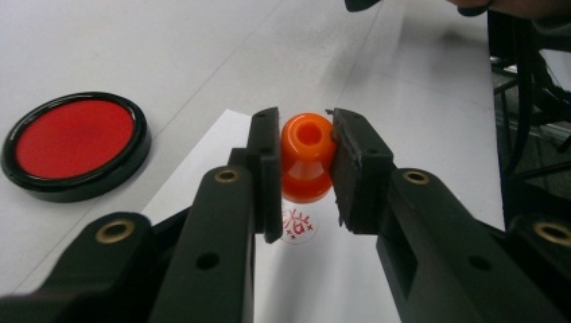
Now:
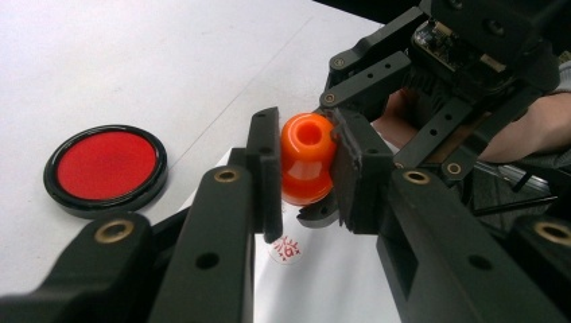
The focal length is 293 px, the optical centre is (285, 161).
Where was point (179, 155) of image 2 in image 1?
[165, 123]
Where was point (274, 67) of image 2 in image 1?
[274, 19]
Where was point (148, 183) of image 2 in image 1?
[124, 155]
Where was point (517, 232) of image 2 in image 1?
on the gripper
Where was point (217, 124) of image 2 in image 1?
[209, 86]
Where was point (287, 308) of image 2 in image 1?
[298, 298]
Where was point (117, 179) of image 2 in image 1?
[87, 154]
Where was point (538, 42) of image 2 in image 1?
out of view
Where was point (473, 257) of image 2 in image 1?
on the gripper
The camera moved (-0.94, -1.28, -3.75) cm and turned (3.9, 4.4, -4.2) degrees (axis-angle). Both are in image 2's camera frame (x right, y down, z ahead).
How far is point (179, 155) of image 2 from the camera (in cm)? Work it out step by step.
In image 1: (165, 123)
Lens distortion: small
Corrected for the turn = (165, 123) rotated by (-3.9, -4.4, 4.2) degrees = (141, 132)
Disparity in x = 141 - 179 = -38 px
Pixels from centre = 141 - 285 = -144 px
Depth = (focal length * move right - pixels from centre * move ahead) / disparity = (293 * (-0.94) - (-144) * (-3.75)) / (-38) = (-275.42 - 540) / (-38) = -815.42 / (-38) = 21.5 cm
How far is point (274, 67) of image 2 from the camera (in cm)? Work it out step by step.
In image 1: (274, 19)
Lens distortion: small
Corrected for the turn = (274, 19) rotated by (-3.9, -4.4, 4.2) degrees = (262, 41)
Disparity in y = 41 - 67 = -26 px
Pixels from centre = 41 - 161 = -120 px
Depth = (focal length * move down - pixels from centre * move ahead) / disparity = (293 * (-1.28) - (-120) * (-3.75)) / (-26) = (-375.04 - 450) / (-26) = -825.04 / (-26) = 31.7 cm
